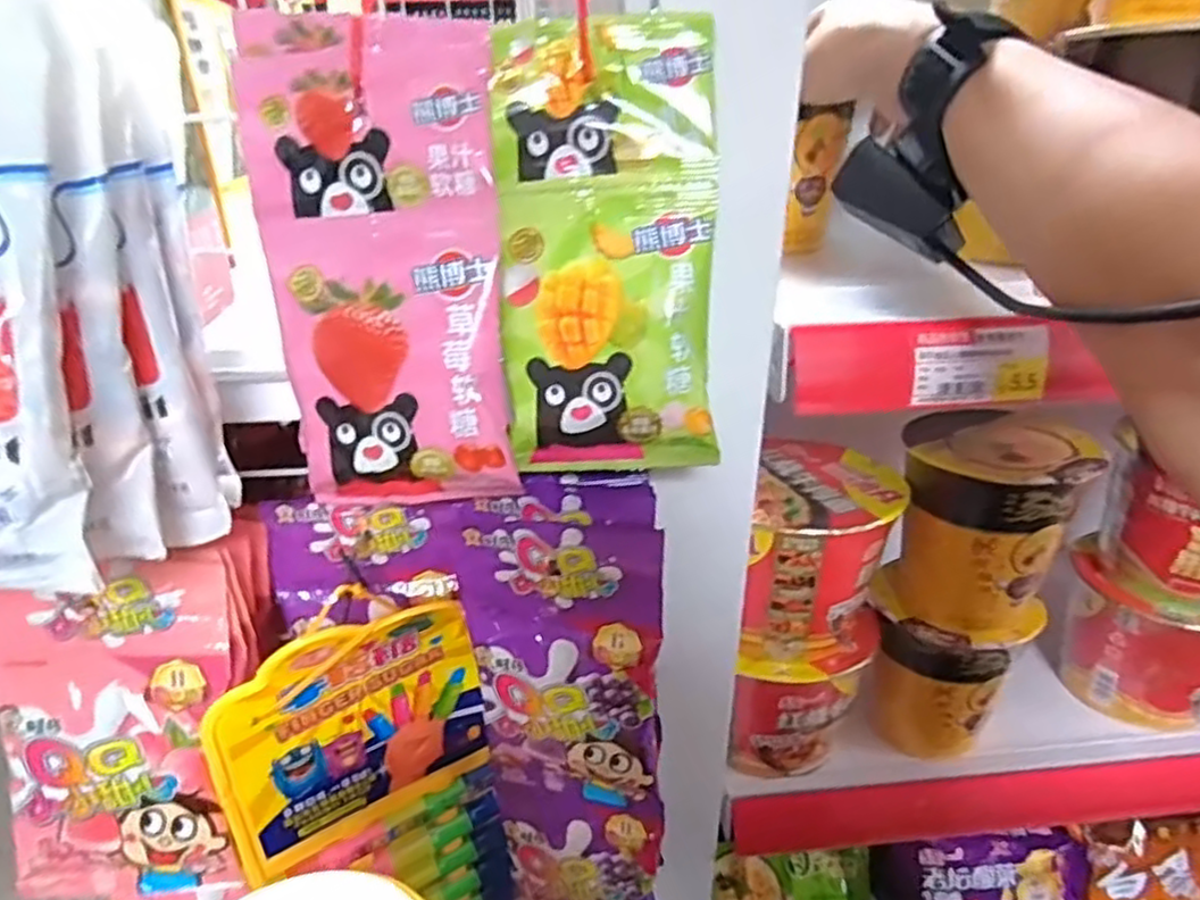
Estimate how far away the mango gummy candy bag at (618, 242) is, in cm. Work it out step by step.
Edge pixels: (605, 14), (624, 470)
Real span ≈ 18.8 cm
Apparent span = √((624 − 605)² + (470 − 14)²) = 456 px
Focal length ≈ 760 px
Depth = focal length × real span / apparent span = 760 × 18.8 / 456 = 31.3 cm
